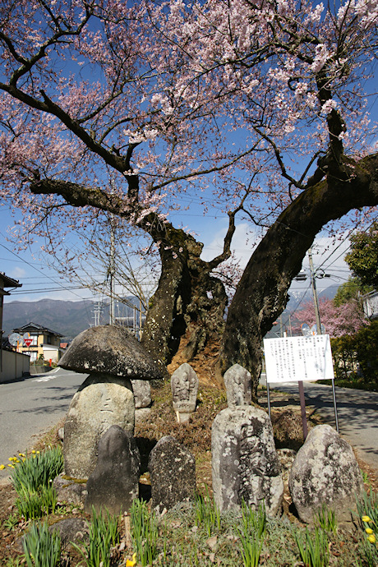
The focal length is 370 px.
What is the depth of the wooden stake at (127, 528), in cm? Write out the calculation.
Endpoints: (126, 511), (128, 548)
Actual size ≈ 32.4 cm
Size in the image = √((128 − 126)² + (548 − 511)²) = 37 px
Distance from the camera = focal length × actual size / size in the image = 370 × 32.4 / 37 = 324.0 cm
